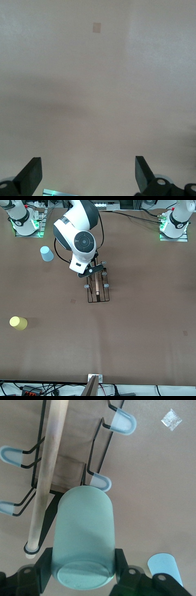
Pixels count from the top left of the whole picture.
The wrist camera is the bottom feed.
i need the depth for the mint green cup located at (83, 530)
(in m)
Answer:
0.135 metres.
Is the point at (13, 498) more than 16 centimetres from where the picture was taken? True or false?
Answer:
True.
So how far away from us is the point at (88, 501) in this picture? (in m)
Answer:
0.164 metres.
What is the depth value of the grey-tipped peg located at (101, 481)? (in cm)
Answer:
18.1 centimetres.
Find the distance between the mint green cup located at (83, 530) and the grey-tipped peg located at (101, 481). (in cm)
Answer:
6.8 centimetres.
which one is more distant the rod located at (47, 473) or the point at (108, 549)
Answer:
The rod located at (47, 473).
